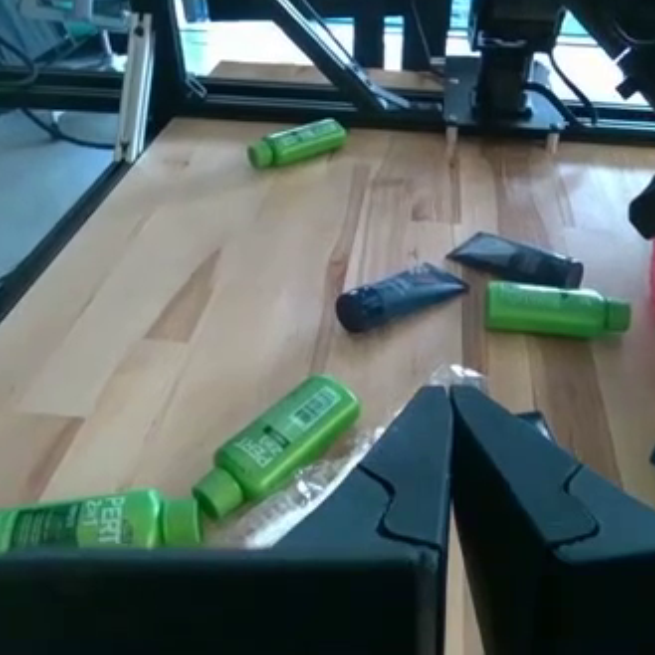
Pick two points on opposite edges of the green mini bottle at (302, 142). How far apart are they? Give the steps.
Physical size ≈ 10.1 cm
Edge pixels: (249, 157), (345, 131)
Size in the image = sqrt((345 - 249)^2 + (157 - 131)^2) = 99 px
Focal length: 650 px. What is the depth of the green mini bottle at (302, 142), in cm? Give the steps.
Depth = focal length * physical size / size in the image = 650 * 10.1 / 99 = 66.3 cm
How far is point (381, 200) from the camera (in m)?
0.581
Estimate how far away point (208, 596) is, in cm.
3.5
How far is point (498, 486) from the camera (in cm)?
7.2
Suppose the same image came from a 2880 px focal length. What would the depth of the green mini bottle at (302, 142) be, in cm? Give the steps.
Depth = focal length * physical size / size in the image = 2880 * 10.1 / 99 = 293.8 cm
